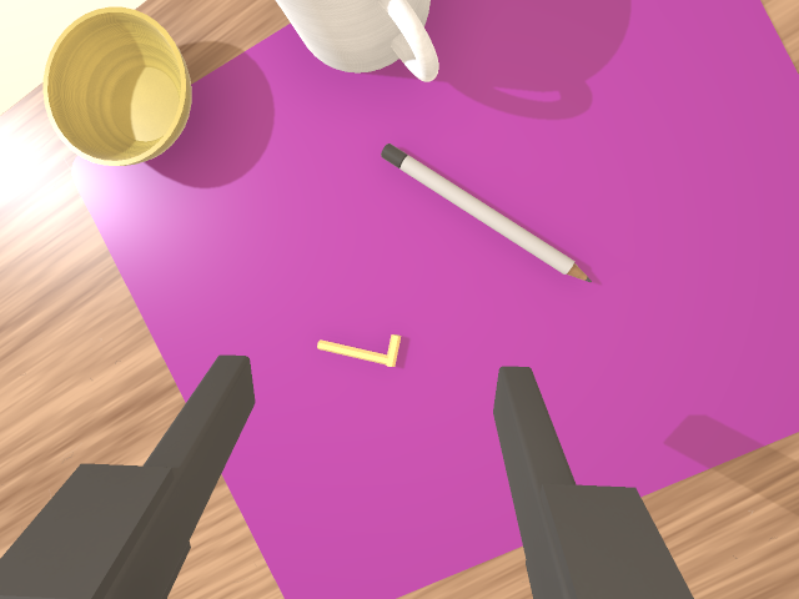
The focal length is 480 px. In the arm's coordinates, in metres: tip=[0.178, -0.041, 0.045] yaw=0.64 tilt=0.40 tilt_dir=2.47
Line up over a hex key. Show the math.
Hex key: pixel (365, 353)
Spot straight below the gripper: (413, 333)
Offset right in the image ≈ -0.029 m
Offset up in the image ≈ -0.014 m
Image right, in the arm's axes = (cos(yaw), sin(yaw)) = (cos(0.64), sin(0.64)) = (0.802, 0.597)
Image up, in the arm's axes = (-sin(yaw), cos(yaw)) = (-0.597, 0.802)
Move = offset right * image right + offset up * image up = -0.029 * (0.802, 0.597) + (-0.014) * (-0.597, 0.802) = (-0.015, -0.029) m
Goal = tip + move = (0.178, -0.041) + (-0.015, -0.029) = (0.163, -0.070) m
Distance to move = sqrt((-0.015)^2 + (-0.029)^2) = 0.033 m
Already lined up (within 0.02 m)? 0.033 >= 0.02, so no
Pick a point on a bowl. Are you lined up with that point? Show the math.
Bowl: pixel (116, 87)
Spot straight below the gripper: (413, 333)
Offset right in the image ≈ -0.198 m
Offset up in the image ≈ 0.149 m
Image right, in the arm's axes = (cos(yaw), sin(yaw)) = (cos(0.64), sin(0.64)) = (0.802, 0.597)
Image up, in the arm's axes = (-sin(yaw), cos(yaw)) = (-0.597, 0.802)
Move = offset right * image right + offset up * image up = -0.198 * (0.802, 0.597) + 0.149 * (-0.597, 0.802) = (-0.248, 0.001) m
Goal = tip + move = (0.178, -0.041) + (-0.248, 0.001) = (-0.070, -0.040) m
Distance to move = sqrt((-0.248)^2 + 0.001^2) = 0.248 m
Lined up (within 0.02 m)? 0.248 >= 0.02, so no
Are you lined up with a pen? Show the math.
Pen: pixel (482, 212)
Spot straight below the gripper: (413, 333)
Offset right in the image ≈ 0.038 m
Offset up in the image ≈ 0.075 m
Image right, in the arm's axes = (cos(yaw), sin(yaw)) = (cos(0.64), sin(0.64)) = (0.802, 0.597)
Image up, in the arm's axes = (-sin(yaw), cos(yaw)) = (-0.597, 0.802)
Move = offset right * image right + offset up * image up = 0.038 * (0.802, 0.597) + 0.075 * (-0.597, 0.802) = (-0.014, 0.083) m
Goal = tip + move = (0.178, -0.041) + (-0.014, 0.083) = (0.164, 0.042) m
Distance to move = sqrt((-0.014)^2 + 0.083^2) = 0.084 m
Lined up (within 0.02 m)? 0.084 >= 0.02, so no
